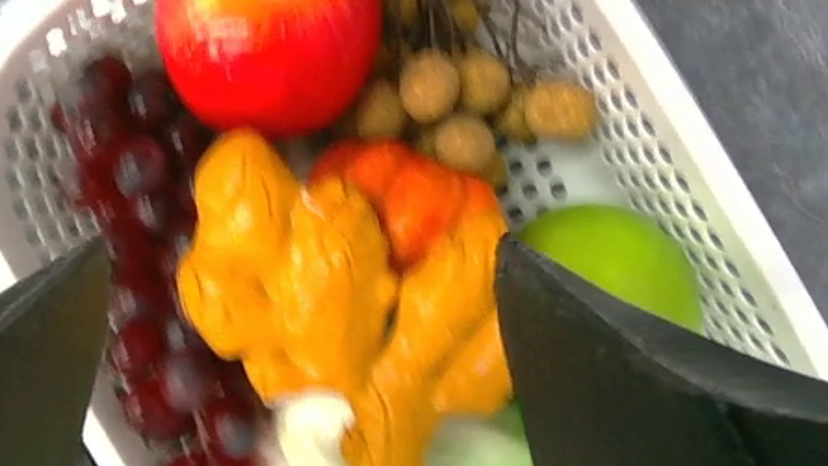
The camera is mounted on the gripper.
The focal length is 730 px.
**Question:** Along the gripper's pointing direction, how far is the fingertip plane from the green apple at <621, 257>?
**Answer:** About 0.060 m, forward only.

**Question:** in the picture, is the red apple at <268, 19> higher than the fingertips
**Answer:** Yes.

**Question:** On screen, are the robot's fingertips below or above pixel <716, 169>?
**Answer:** In the 2D image, the robot's fingertips are below pixel <716, 169>.

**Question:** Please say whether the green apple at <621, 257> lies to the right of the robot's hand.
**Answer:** Yes.

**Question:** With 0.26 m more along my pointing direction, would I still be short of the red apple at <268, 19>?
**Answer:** No.

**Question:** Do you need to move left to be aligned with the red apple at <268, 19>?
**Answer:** Yes.

